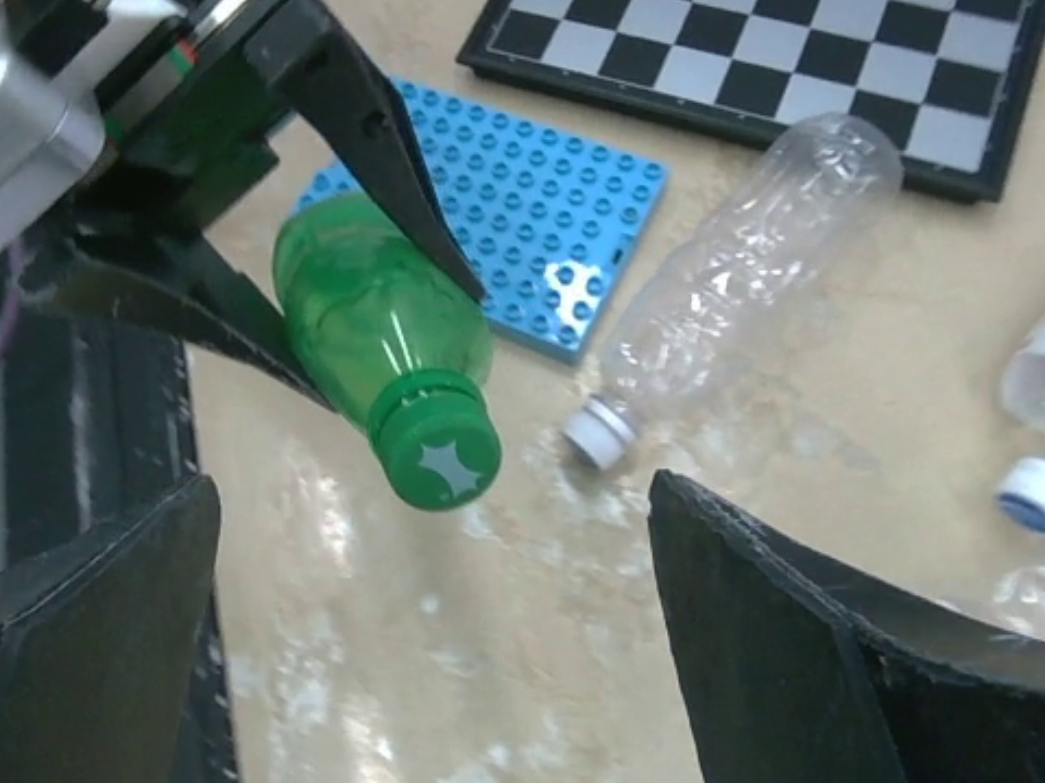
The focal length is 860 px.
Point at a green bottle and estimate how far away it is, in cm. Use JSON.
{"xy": [389, 339], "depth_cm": 23.5}
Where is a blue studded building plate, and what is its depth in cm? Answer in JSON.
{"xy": [548, 208], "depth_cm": 48.0}
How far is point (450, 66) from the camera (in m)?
0.552
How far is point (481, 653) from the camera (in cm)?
41.3
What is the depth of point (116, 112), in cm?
20.3
